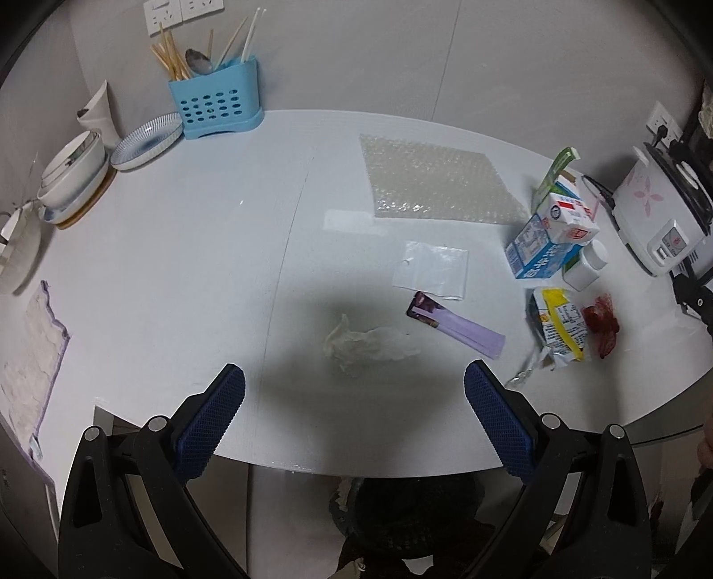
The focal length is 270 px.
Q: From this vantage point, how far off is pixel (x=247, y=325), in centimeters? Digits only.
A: 23.9
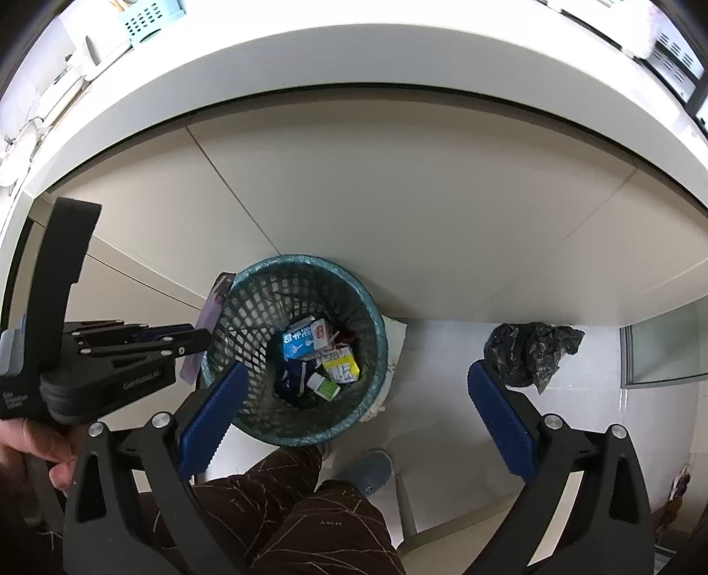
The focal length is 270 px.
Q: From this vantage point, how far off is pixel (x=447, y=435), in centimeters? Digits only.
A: 75.7
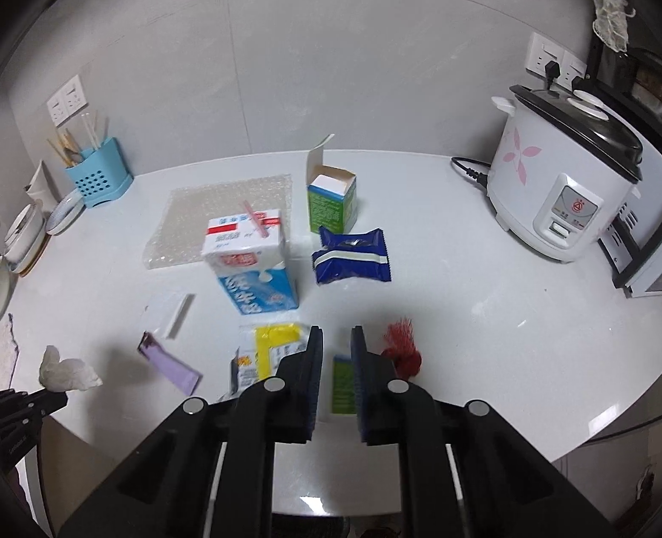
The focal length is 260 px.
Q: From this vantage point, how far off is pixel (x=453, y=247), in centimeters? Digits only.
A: 32.2
